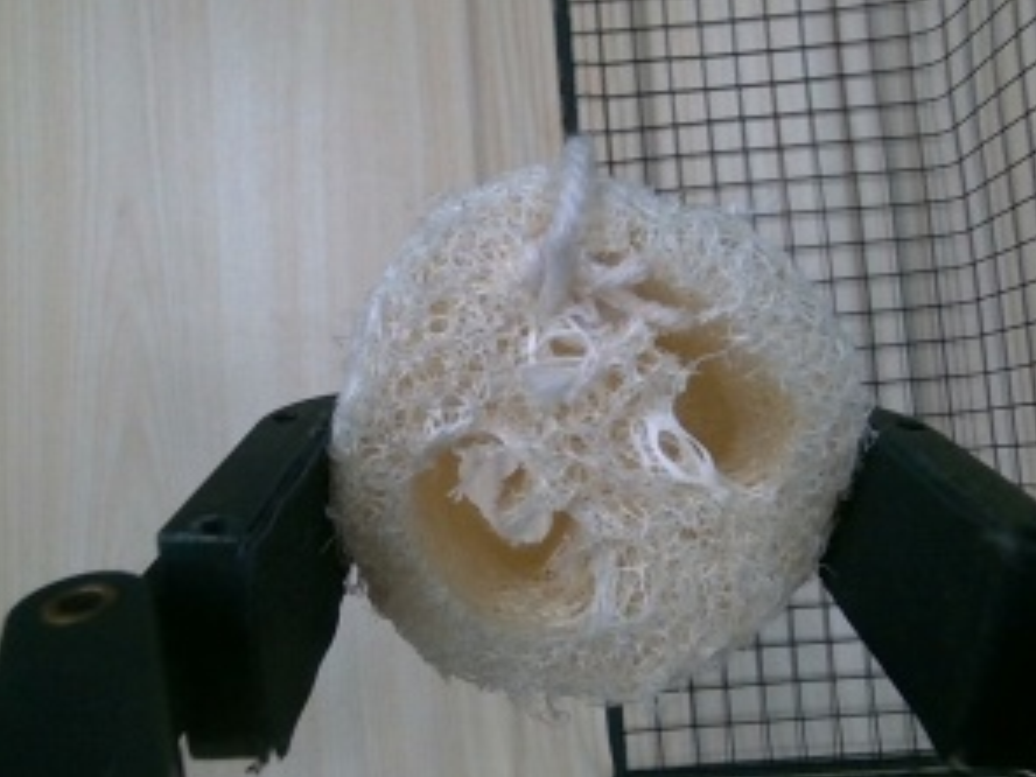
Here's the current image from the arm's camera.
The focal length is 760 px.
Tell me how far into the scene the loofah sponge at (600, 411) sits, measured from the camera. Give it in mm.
~78 mm
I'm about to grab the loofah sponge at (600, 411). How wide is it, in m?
~0.055 m
